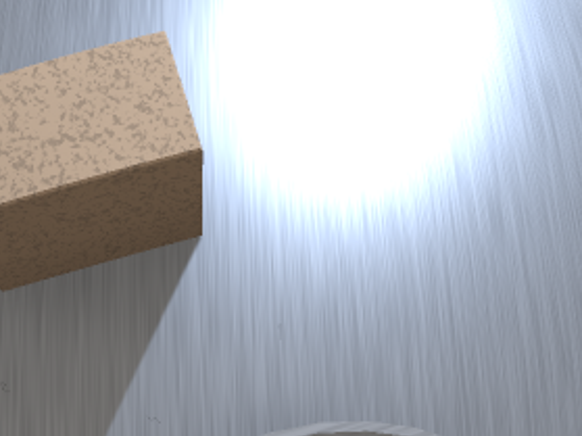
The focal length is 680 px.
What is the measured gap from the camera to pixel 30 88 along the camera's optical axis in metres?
0.189

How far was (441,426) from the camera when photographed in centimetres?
24.9

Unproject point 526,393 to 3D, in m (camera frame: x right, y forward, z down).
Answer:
(0.097, 0.258, 0.069)

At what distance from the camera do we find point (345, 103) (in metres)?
0.291

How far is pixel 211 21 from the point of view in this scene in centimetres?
29.7

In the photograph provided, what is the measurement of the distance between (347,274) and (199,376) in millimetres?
70

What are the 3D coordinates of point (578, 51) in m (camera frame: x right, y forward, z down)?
(0.147, 0.321, -0.088)

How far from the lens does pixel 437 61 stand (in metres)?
0.305

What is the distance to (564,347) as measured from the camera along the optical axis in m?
0.267

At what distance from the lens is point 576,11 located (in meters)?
0.331

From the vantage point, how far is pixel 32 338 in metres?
0.240
